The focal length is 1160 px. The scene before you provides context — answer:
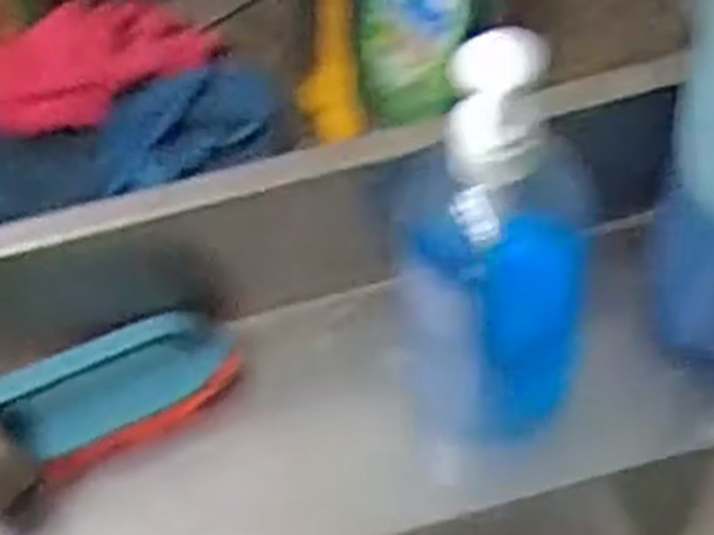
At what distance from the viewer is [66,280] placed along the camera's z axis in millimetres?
704

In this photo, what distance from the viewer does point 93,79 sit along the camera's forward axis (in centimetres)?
71.3

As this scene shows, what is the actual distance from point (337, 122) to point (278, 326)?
0.148 m

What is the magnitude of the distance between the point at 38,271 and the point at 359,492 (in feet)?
0.768

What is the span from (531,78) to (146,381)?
0.295 m

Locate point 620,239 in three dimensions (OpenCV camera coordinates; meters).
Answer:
(0.148, -0.016, 0.648)

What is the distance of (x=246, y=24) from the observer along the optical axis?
2.675 ft

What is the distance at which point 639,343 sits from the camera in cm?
65.8

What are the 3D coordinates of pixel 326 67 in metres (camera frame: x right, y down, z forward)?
(-0.020, -0.132, 0.765)

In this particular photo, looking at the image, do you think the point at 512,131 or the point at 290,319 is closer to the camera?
the point at 512,131

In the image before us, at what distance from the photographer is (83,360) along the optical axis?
2.067 feet

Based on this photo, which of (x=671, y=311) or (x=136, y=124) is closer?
(x=671, y=311)

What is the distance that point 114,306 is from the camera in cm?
71.7

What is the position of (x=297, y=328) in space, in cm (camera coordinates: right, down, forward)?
(-3.4, 3.5, 67.1)

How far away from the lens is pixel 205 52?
0.788 metres

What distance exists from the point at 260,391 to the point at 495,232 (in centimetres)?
19.3

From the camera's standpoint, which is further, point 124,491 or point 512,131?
point 124,491

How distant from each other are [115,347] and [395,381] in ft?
0.532

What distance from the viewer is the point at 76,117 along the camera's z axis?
2.353 ft

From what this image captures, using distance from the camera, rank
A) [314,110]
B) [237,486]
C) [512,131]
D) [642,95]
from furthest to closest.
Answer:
1. [314,110]
2. [237,486]
3. [642,95]
4. [512,131]

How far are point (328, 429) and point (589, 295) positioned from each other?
17.0 cm

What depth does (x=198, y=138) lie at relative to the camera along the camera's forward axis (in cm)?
71.2

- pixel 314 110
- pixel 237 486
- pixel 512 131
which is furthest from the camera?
pixel 314 110
